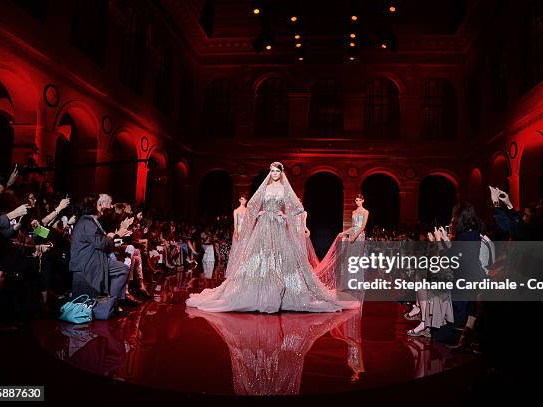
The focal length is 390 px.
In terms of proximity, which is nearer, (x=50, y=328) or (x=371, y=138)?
(x=50, y=328)

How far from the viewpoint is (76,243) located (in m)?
4.84

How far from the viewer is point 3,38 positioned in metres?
7.85

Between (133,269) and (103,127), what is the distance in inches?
243

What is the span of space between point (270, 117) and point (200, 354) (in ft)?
54.0

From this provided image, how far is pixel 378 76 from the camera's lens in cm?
1790

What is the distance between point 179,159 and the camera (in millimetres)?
17200

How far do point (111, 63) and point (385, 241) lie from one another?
10.4 meters

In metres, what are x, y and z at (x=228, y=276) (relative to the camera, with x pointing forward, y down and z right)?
(5.61, 1.05, -0.62)

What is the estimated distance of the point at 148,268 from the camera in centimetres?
881

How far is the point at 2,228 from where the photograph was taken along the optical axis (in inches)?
133

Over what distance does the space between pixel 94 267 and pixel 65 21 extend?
7680 mm

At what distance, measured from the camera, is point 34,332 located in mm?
4082

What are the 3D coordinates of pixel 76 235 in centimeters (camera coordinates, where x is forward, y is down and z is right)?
(485, 39, -240)

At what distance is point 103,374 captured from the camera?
111 inches

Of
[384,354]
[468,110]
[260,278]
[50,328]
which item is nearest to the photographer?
[384,354]

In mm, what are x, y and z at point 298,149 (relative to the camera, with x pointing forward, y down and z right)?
(17927, -2502, 1257)

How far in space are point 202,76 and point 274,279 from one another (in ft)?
51.8

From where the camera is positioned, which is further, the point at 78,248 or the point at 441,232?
the point at 78,248

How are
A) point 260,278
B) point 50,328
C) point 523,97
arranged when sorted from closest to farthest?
point 50,328, point 260,278, point 523,97

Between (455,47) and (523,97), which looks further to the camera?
(455,47)

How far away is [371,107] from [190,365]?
17.2 meters

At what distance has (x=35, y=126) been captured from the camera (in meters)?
8.94
